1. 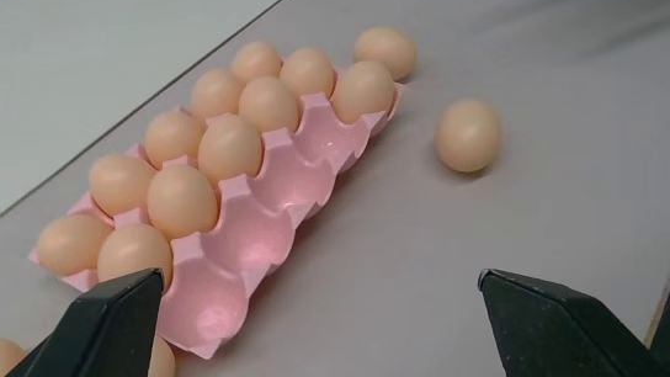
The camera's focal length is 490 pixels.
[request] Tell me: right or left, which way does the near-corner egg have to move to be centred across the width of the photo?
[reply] right
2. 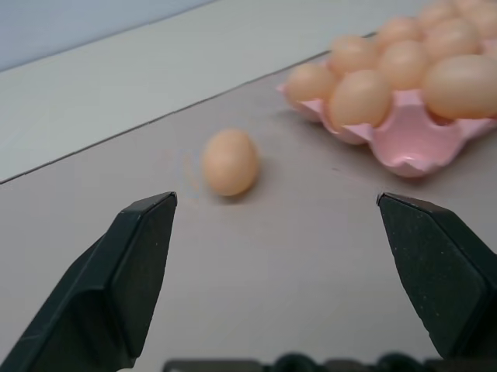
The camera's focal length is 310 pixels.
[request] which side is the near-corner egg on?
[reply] right
